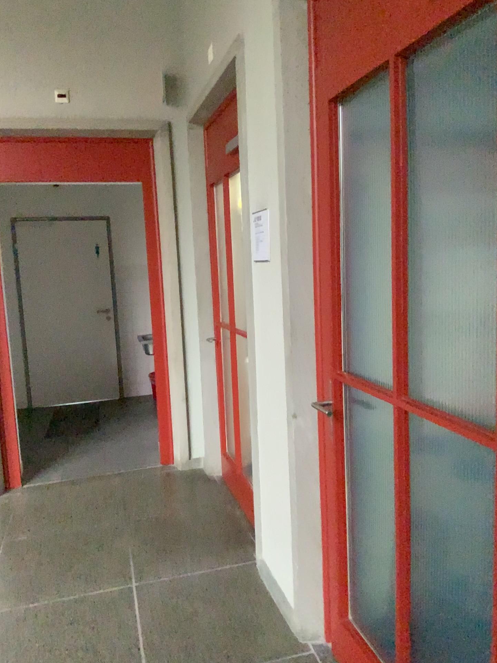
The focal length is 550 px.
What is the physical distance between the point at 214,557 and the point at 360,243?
174 centimetres

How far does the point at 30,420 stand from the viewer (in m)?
5.00

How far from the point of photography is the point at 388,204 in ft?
5.71

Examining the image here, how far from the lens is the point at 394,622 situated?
164 cm

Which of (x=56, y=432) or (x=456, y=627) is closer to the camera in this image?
(x=456, y=627)

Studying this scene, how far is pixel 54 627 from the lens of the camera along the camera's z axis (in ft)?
7.58

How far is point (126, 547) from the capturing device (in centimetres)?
292

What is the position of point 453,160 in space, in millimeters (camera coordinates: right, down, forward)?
(462, -385, 1236)

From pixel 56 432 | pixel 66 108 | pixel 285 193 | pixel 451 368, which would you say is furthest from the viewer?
pixel 56 432

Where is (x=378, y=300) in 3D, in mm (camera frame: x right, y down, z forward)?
(476, -114, 2020)

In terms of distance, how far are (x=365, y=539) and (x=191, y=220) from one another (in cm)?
244

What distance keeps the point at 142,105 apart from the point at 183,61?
16.1 inches

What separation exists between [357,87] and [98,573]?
2.41 metres

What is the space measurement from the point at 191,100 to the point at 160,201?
778 mm

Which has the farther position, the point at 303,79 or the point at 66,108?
the point at 66,108

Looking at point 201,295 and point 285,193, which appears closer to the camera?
point 285,193

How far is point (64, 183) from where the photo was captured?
148 inches

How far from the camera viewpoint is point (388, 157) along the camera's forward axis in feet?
5.35

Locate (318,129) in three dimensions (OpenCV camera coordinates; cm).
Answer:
(23, -65, 176)

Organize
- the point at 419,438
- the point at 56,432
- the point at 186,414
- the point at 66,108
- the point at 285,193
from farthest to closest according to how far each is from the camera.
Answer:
the point at 56,432 → the point at 186,414 → the point at 66,108 → the point at 285,193 → the point at 419,438

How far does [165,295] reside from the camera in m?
3.97

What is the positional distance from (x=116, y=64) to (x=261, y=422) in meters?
2.64

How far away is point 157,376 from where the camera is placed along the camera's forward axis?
4050 mm
